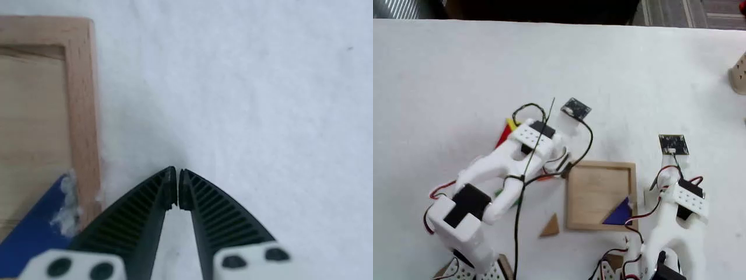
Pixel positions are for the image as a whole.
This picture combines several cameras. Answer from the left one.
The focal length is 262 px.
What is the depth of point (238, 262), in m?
0.075
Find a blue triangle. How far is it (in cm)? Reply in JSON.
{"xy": [35, 233], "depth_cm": 11.1}
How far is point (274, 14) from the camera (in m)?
0.112
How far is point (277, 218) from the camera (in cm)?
14.1
